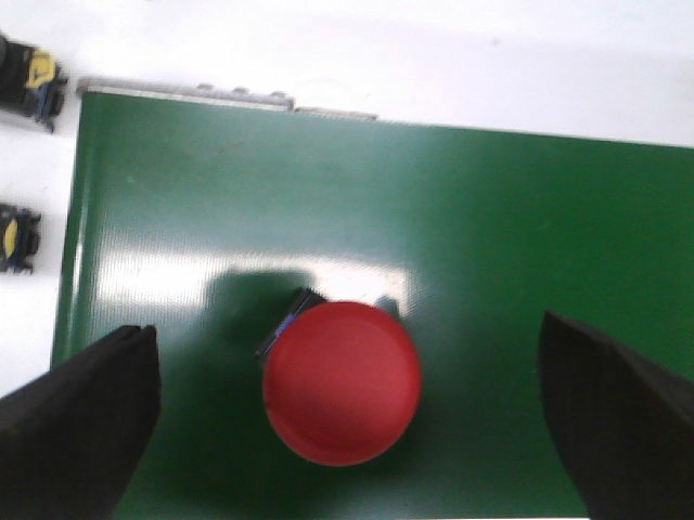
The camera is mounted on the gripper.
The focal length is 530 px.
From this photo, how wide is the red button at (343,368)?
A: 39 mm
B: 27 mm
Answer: A
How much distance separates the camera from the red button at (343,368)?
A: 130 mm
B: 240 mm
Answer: A
